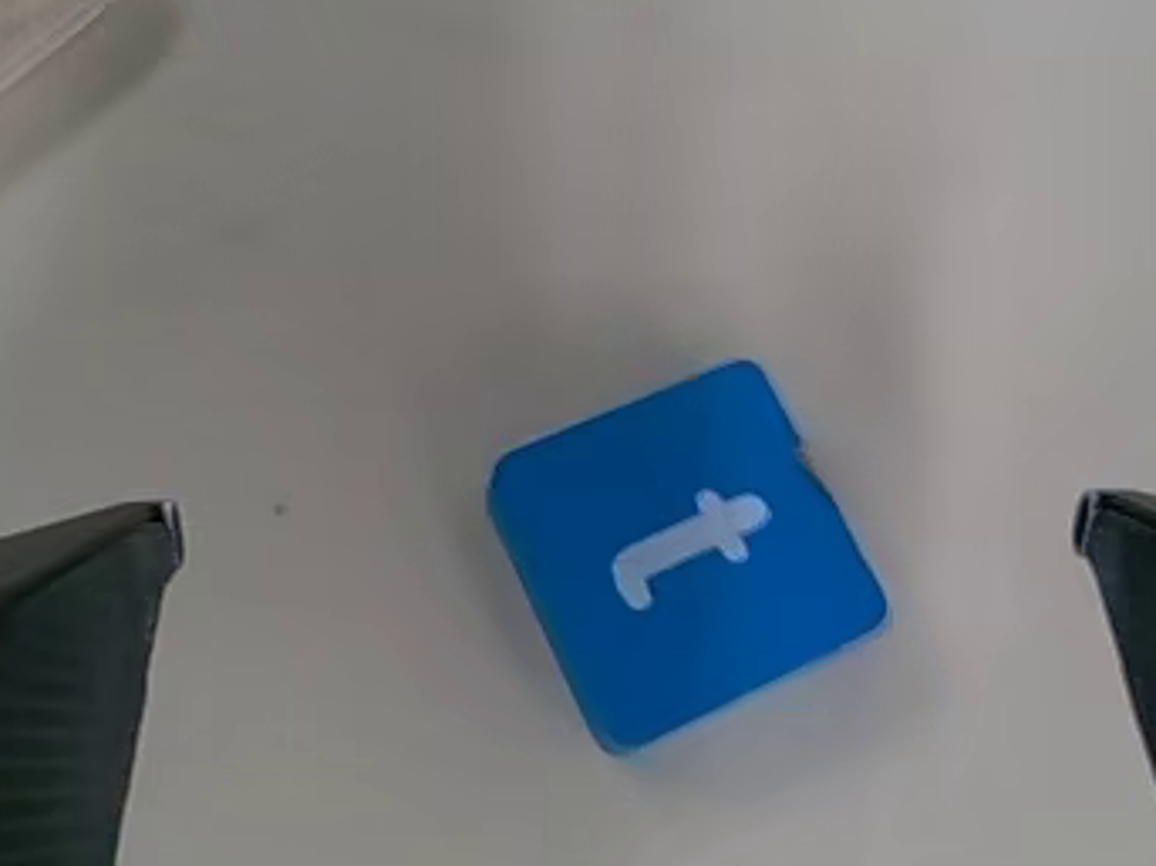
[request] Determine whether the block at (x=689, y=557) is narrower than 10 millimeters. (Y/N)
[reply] N
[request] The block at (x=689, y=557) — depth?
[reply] 14.3 centimeters
